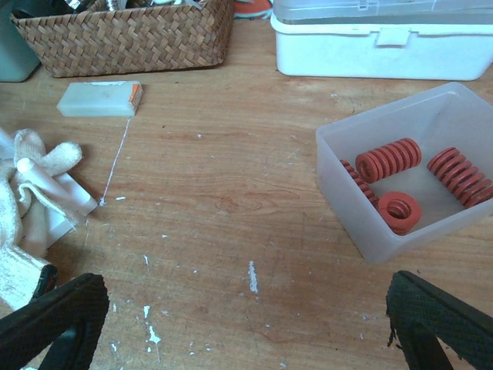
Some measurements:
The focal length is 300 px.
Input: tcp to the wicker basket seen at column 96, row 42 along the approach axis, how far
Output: 0.344 metres
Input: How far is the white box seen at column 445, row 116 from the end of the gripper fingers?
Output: 0.283 metres
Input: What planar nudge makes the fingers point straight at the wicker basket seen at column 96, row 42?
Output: Left: 0.195 metres / up: 0.063 metres
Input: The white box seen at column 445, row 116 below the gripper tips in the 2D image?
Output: No
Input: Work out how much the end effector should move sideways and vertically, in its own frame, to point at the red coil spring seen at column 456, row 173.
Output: Right: 0.185 metres / down: 0.038 metres
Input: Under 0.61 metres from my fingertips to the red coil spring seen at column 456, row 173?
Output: Yes
